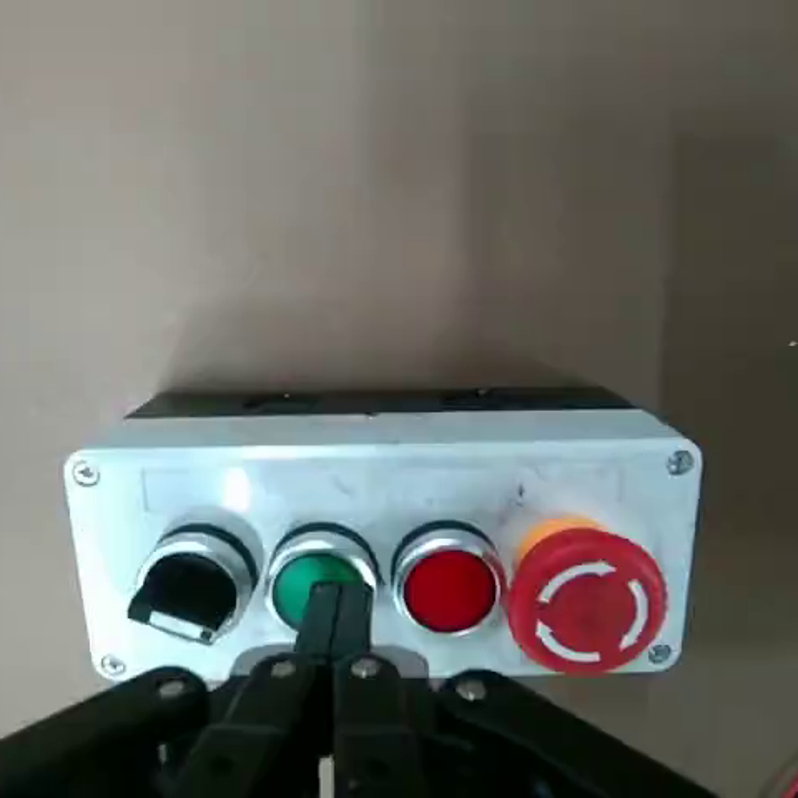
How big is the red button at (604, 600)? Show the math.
Physical size ≈ 3.8 cm
Edges: (507, 600), (665, 600)
Size in the image = 665 - 507 = 158 px
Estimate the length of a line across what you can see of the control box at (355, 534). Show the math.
Physical size ≈ 16.8 cm
Edges: (73, 539), (693, 529)
Size in the image = √((693 - 73)² + (539 - 529)²) = 620 px
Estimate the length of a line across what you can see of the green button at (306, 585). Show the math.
Physical size ≈ 2.1 cm
Edges: (276, 608), (341, 559)
Size in the image = √((341 - 276)² + (608 - 559)²) = 81 px
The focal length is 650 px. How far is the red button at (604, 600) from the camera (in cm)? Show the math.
Distance = focal length × physical size / size in the image = 650 × 3.8 / 158 = 15.6 cm
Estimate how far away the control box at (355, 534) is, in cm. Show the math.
Distance = focal length × physical size / size in the image = 650 × 16.8 / 620 = 17.6 cm
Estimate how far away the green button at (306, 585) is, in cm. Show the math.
Distance = focal length × physical size / size in the image = 650 × 2.1 / 81 = 16.9 cm
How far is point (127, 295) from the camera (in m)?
0.224
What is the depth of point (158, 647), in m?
0.180
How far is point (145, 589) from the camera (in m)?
0.158
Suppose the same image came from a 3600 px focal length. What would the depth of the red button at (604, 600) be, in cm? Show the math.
Distance = focal length × physical size / size in the image = 3600 × 3.8 / 158 = 86.6 cm
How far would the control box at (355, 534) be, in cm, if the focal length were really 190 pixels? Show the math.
Distance = focal length × physical size / size in the image = 190 × 16.8 / 620 = 5.1 cm
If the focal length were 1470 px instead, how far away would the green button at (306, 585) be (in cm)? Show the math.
Distance = focal length × physical size / size in the image = 1470 × 2.1 / 81 = 38.1 cm
